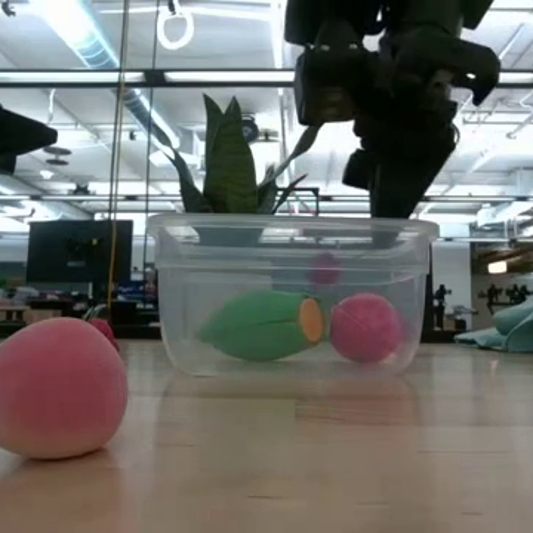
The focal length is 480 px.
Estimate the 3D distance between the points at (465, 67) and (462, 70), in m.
0.003
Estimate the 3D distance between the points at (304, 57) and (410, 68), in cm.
7.1
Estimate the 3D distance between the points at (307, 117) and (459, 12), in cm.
13.1
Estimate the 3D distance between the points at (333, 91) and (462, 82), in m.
0.084
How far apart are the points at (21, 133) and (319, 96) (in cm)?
23.0
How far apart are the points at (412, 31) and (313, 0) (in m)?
0.125
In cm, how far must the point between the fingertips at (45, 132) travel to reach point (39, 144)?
1.4
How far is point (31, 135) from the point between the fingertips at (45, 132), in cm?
1.5
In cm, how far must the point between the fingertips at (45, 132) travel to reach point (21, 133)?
1.9
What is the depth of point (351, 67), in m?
0.315
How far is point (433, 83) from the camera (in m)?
0.277
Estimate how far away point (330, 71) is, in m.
0.317
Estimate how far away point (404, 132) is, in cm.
30.5
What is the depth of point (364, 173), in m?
0.355
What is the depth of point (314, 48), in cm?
31.1
